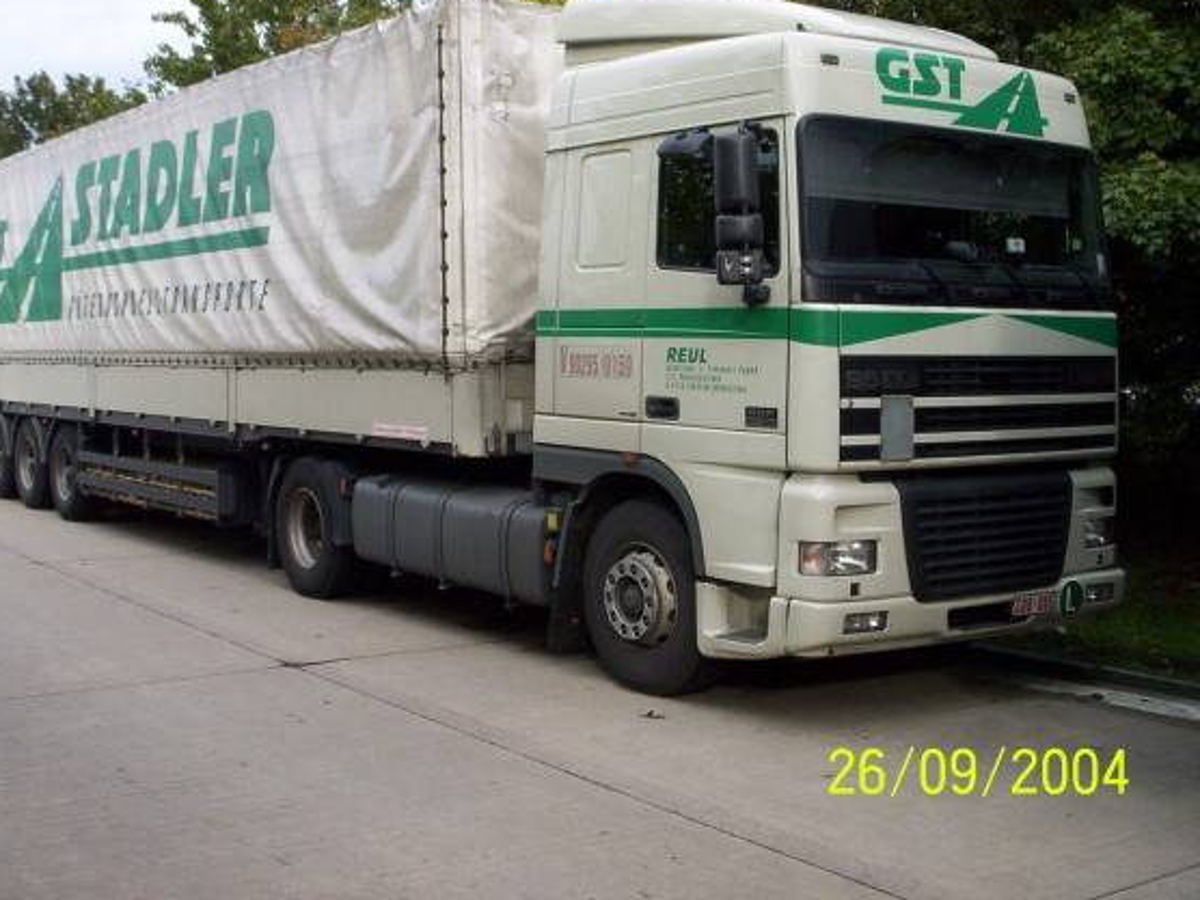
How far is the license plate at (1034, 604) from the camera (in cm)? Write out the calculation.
Endpoints: (1010, 608), (1058, 601)
Real size ≈ 25.0 cm
Size in pixels = √((1058 − 1010)² + (608 − 601)²) = 49 px
Focal length ≈ 1520 px
Depth = focal length × real size ÷ size in pixels = 1520 × 25.0 ÷ 49 = 775.5 cm
